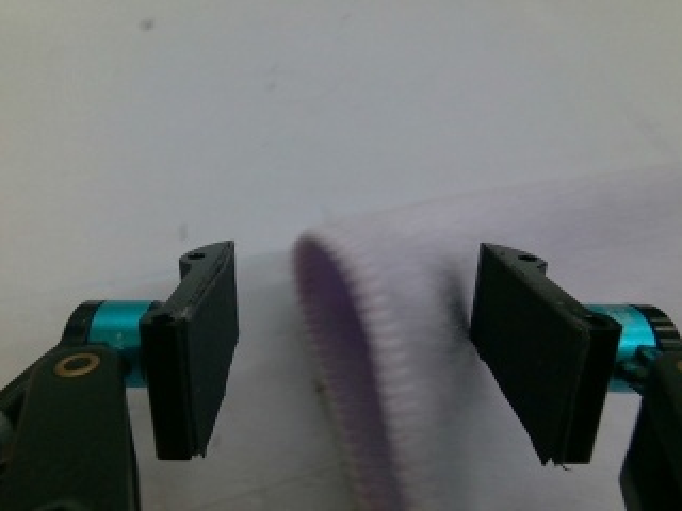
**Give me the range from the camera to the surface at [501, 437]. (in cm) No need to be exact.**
around 11 cm

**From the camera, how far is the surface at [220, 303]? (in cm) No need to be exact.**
around 8 cm

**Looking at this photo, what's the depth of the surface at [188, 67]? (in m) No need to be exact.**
around 0.17 m

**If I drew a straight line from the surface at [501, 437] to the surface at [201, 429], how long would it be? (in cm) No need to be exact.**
around 8 cm

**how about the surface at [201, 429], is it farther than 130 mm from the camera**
no

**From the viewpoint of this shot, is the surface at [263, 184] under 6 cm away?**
no

